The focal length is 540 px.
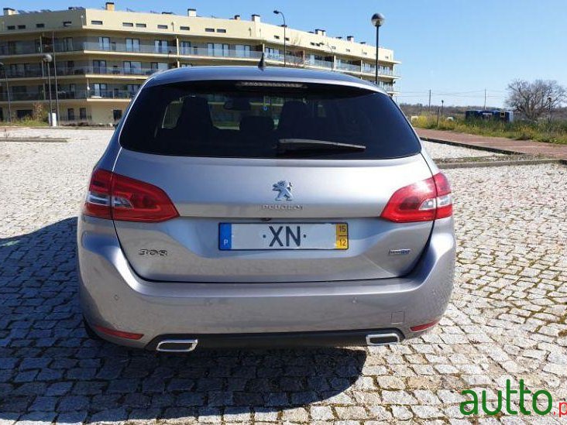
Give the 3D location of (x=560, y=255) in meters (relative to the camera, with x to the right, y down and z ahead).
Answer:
(2.89, 0.45, 5.68)

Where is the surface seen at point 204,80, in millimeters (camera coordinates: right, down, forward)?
(-412, -693, 2826)

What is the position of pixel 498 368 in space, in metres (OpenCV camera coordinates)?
(1.28, 0.93, 3.24)

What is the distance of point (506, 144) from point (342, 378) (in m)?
22.1

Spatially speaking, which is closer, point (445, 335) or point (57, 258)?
point (445, 335)

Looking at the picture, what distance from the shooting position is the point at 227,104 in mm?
2981

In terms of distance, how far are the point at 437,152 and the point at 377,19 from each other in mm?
7008

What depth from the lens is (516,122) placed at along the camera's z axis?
3067 centimetres

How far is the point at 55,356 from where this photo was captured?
333 cm

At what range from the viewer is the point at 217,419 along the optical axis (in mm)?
2682

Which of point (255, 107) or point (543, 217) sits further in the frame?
point (543, 217)

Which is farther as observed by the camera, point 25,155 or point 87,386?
point 25,155

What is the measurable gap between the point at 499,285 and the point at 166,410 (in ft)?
10.6

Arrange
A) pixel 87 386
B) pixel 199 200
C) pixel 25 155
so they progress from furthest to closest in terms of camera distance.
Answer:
1. pixel 25 155
2. pixel 87 386
3. pixel 199 200

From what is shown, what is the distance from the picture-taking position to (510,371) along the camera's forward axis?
10.5 ft

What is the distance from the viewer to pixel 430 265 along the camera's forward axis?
2679mm

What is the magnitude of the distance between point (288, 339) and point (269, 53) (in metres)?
80.7

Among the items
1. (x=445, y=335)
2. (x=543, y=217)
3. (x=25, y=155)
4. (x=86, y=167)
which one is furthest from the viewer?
(x=25, y=155)

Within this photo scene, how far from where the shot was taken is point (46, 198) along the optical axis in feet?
29.7

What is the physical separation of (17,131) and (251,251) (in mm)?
33166

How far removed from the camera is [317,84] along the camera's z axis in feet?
9.51

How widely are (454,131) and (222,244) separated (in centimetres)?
3357

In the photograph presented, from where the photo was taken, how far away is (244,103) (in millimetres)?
2916
